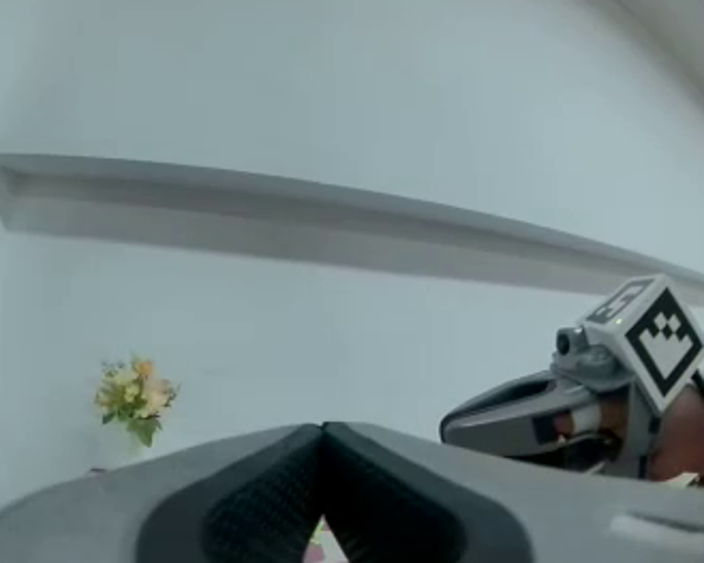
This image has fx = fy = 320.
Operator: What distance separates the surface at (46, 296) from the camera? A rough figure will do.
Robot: 60 cm
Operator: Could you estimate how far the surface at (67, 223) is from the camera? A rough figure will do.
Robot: 62 cm
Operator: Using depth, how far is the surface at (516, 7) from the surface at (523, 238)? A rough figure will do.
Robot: 85 cm
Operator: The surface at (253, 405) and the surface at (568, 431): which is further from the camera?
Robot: the surface at (253, 405)
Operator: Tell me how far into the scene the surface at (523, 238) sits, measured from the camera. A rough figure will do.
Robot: 98 cm
